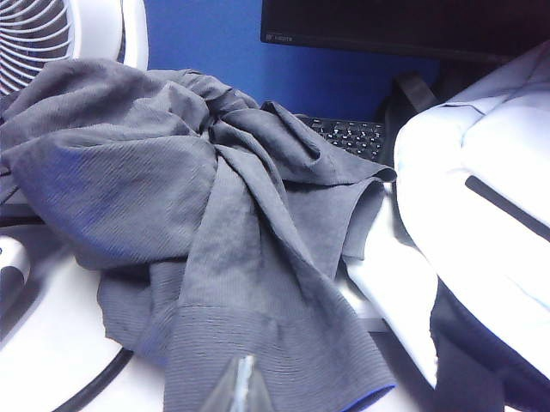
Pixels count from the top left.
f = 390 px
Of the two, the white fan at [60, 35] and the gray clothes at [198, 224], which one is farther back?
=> white fan
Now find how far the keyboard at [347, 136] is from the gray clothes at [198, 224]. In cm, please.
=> 34.7
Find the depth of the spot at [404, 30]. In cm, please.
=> 49.7
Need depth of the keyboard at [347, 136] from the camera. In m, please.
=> 0.550
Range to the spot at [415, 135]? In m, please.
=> 0.329
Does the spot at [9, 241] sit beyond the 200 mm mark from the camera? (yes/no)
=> Yes
